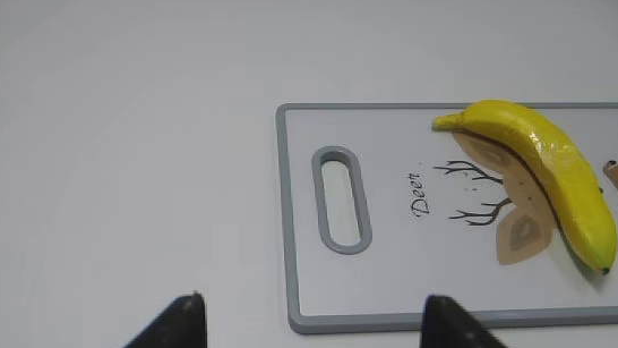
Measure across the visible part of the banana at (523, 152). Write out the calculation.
Real size ≈ 16.1 cm
Edge pixels: (470, 105), (617, 235)
Size in the image = √((617 - 470)² + (235 - 105)²) = 196 px
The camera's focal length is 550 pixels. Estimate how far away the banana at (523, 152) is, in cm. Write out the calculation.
Distance = focal length × real size / size in the image = 550 × 16.1 / 196 = 45.2 cm
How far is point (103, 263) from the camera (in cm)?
40.1
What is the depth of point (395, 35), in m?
0.606
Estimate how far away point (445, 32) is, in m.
0.613
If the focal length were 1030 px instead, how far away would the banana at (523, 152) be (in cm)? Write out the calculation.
Distance = focal length × real size / size in the image = 1030 × 16.1 / 196 = 84.6 cm
